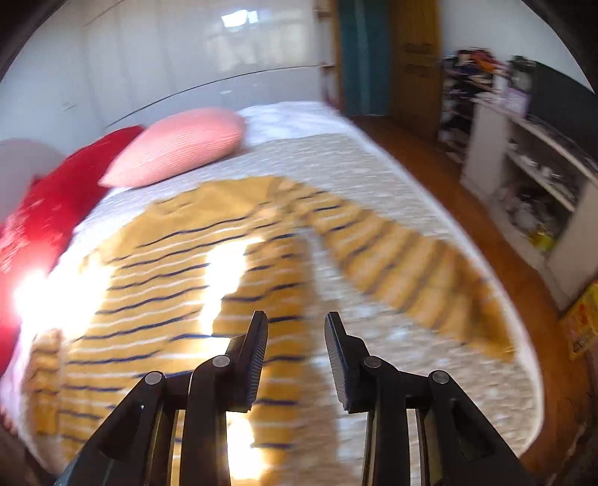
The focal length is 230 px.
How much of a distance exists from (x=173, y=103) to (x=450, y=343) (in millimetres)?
2451

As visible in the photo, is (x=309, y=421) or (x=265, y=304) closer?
(x=309, y=421)

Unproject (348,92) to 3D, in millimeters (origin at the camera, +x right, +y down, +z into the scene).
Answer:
(766, -2336, 2603)

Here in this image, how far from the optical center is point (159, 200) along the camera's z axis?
505 mm

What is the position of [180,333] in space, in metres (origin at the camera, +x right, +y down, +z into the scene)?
(-0.150, 0.102, 0.264)

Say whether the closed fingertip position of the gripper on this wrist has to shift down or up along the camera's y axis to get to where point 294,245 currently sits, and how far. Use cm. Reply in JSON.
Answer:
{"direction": "up", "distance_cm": 5.2}

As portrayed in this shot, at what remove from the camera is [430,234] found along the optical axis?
1.167ft

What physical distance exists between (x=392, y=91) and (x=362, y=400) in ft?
12.125

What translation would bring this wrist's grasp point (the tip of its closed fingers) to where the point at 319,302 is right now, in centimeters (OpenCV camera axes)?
(3.1, 2.4, 16.1)

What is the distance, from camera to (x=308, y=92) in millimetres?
1772

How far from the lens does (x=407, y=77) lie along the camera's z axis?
6.672 feet

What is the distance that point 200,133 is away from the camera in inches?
18.44

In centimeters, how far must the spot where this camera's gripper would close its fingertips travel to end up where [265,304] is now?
16.3

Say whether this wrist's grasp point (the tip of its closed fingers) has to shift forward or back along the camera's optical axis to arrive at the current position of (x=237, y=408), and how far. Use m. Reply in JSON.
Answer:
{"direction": "back", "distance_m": 0.062}

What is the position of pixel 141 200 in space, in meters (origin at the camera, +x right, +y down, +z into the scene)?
(-0.427, -0.153, 0.522)

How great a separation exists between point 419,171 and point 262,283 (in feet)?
6.185

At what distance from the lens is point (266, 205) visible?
414 millimetres

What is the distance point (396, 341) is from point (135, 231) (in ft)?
1.770

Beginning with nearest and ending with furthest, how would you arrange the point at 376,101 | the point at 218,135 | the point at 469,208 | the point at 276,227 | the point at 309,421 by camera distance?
the point at 309,421 → the point at 276,227 → the point at 218,135 → the point at 469,208 → the point at 376,101

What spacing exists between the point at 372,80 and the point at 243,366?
3.709 m

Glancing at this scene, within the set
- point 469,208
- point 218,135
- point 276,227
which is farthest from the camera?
point 469,208

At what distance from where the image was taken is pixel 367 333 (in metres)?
0.260

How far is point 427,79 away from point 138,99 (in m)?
3.095

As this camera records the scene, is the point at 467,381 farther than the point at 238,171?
No

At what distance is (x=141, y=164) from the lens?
0.459m

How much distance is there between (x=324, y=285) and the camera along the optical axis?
1.012 feet

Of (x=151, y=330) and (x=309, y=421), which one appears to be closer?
(x=309, y=421)
